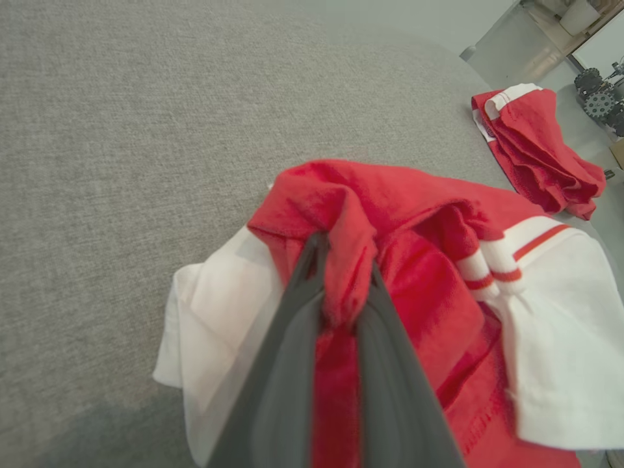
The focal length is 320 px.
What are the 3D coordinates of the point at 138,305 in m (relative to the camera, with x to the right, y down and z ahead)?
(-0.054, 0.022, 0.102)

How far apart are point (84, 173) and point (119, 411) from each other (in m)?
0.077

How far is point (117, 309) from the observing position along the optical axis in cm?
9.8

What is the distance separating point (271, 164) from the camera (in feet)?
0.511

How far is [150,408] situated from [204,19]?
0.634ft

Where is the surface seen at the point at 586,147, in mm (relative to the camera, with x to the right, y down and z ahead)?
(1629, -514, 1755)

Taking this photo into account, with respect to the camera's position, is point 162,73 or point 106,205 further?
point 162,73

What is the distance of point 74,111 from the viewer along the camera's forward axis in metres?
0.118

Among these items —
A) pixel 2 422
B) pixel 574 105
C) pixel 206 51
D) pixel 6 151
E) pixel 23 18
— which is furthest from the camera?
pixel 574 105

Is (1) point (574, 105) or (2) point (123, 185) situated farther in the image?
(1) point (574, 105)

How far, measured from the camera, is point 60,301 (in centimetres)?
9.3

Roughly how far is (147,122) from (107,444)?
0.111 meters

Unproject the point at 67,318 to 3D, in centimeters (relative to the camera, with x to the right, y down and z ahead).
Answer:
(-7.0, 2.4, 9.2)

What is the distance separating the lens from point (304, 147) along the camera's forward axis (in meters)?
0.171

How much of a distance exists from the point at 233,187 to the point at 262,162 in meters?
0.023

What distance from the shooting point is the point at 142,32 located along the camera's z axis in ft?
0.496

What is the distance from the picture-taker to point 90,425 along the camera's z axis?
85 mm

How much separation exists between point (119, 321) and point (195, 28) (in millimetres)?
156

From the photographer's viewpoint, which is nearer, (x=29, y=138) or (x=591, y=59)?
(x=29, y=138)

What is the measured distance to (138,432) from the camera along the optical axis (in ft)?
0.294

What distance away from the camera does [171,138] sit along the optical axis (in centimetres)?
13.2

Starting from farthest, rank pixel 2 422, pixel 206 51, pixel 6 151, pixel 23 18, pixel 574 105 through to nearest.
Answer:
pixel 574 105, pixel 206 51, pixel 23 18, pixel 6 151, pixel 2 422
